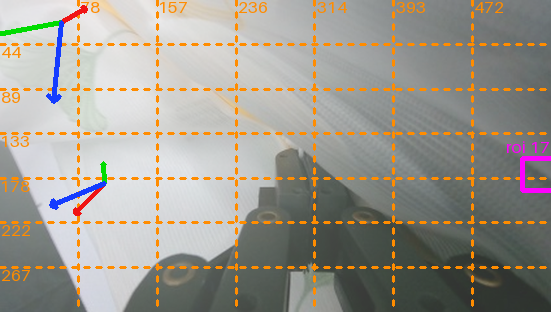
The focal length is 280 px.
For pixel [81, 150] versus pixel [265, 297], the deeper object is pixel [81, 150].
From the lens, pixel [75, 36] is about 109 millimetres away.
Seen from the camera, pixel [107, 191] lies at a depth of 141 millimetres.
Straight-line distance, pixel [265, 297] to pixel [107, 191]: 129 millimetres.
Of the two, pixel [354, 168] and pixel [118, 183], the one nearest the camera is pixel [354, 168].
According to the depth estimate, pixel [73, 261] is 139 millimetres from the camera.
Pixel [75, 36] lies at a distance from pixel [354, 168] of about 116 millimetres.
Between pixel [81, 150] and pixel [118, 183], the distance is 32 millimetres.
